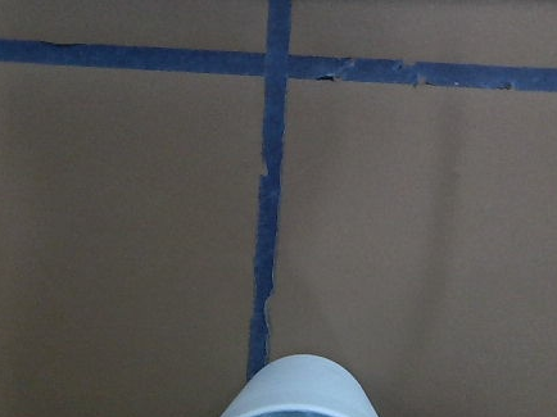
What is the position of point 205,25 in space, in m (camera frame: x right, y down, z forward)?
(-0.031, -0.078, 0.253)

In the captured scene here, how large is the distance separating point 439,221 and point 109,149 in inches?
5.72

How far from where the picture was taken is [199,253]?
0.260 m

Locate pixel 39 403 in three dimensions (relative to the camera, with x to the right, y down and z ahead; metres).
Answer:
(-0.108, 0.088, 0.271)

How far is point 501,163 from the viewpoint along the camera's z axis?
24.6 centimetres

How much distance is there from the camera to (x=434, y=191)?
0.818 feet

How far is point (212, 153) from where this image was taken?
10.11 inches

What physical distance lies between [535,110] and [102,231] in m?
0.192

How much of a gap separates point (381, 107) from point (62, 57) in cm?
13.9

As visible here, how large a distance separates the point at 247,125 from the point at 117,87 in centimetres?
5.8

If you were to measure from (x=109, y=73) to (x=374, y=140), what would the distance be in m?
0.117

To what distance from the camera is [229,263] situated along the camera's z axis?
25.9 cm

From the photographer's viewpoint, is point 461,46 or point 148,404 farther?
point 148,404

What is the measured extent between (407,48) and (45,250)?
0.589ft

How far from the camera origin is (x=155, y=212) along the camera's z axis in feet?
0.855

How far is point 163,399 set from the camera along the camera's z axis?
266 mm

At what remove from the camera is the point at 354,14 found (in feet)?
0.811

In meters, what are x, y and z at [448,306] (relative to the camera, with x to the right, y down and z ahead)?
(0.073, 0.042, 0.252)

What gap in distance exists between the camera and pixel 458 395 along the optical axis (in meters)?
0.254
